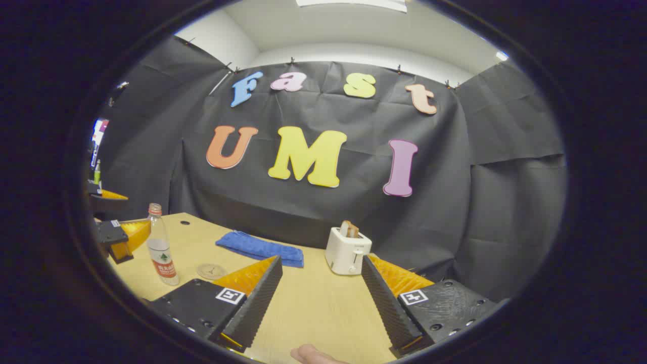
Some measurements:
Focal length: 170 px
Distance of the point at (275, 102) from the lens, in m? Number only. 0.817
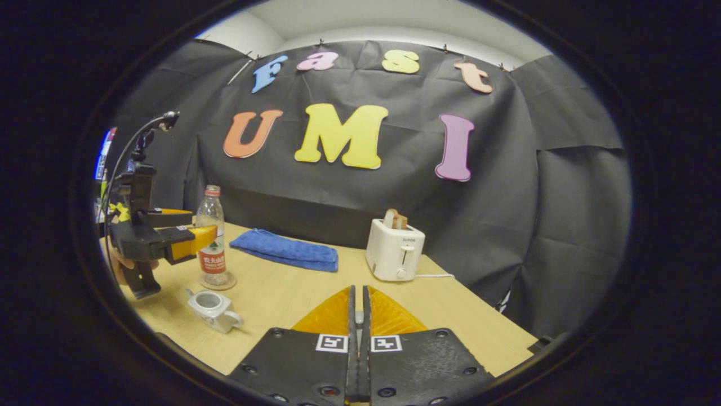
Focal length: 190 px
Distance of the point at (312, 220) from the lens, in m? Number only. 0.687
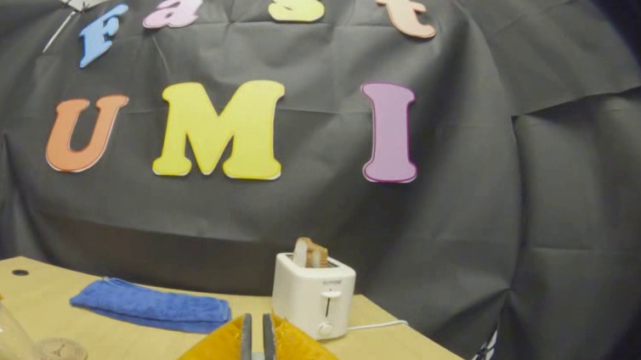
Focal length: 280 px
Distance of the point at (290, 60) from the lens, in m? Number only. 0.724
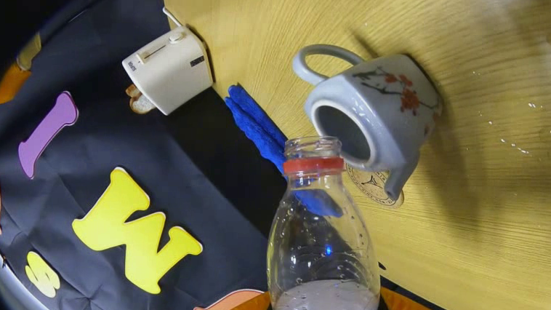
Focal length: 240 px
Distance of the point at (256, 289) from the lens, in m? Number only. 0.562
